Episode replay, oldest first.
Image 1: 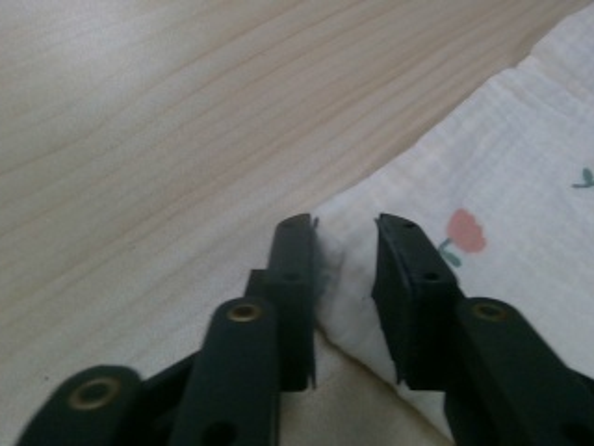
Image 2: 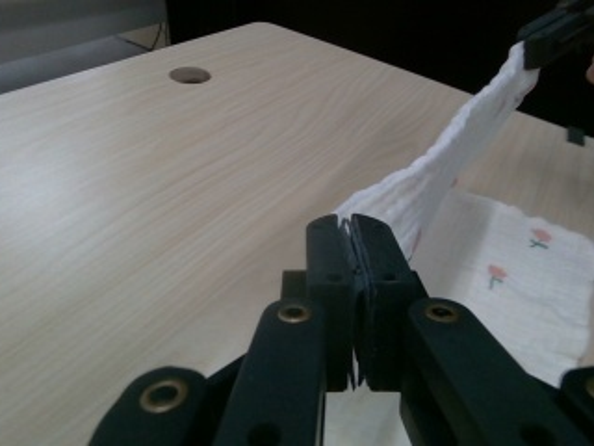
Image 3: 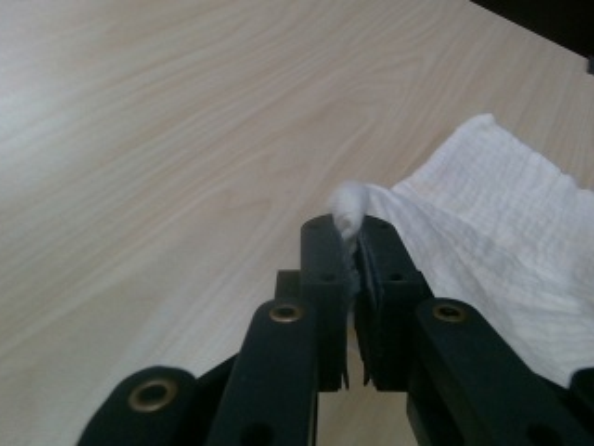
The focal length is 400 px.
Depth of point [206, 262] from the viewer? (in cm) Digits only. 20.0
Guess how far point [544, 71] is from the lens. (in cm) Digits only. 41.0
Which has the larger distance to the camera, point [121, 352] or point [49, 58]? point [49, 58]
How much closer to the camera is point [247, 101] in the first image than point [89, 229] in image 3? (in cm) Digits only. 5.8
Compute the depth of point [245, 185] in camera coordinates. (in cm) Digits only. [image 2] 34.9
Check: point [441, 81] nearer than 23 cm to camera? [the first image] yes
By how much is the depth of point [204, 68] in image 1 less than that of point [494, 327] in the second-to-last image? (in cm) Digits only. 12.4
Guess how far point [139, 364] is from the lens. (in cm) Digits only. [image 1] 9.6
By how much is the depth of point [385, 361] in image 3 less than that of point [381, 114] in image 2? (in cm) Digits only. 40.1
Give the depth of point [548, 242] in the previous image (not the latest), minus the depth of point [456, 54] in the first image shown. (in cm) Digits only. 17.2
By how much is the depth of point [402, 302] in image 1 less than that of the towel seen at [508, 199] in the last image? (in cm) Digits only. 18.9
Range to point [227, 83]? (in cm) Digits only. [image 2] 48.8
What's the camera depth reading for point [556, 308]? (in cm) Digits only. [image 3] 21.8
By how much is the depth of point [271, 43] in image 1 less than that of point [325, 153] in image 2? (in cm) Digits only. 24.5
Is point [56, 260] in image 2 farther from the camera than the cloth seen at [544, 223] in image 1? yes
